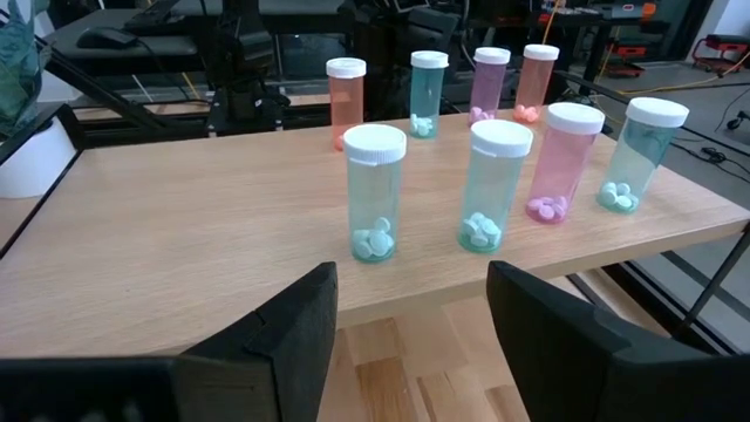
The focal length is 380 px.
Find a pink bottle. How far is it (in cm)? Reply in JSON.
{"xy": [574, 118], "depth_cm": 18.3}
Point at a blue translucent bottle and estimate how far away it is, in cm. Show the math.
Pixel: (428, 60)
Opposite edges: (427, 138), (430, 51)
Span in pixels = √((430 - 427)² + (138 - 51)²) = 87 px
Actual span ≈ 6.4 cm
Depth = focal length × actual span / span in pixels = 380 × 6.4 / 87 = 28.0 cm
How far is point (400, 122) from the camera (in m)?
0.331
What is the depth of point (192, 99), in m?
0.778
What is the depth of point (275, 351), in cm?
5.9
